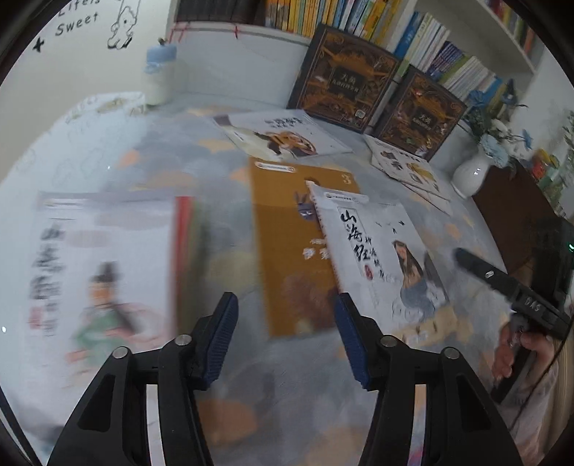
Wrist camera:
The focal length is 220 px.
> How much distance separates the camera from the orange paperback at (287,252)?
about 22.1cm
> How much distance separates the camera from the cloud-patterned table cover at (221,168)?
about 27.1cm
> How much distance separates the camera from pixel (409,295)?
about 22.6cm
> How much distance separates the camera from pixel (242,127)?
about 35.1cm
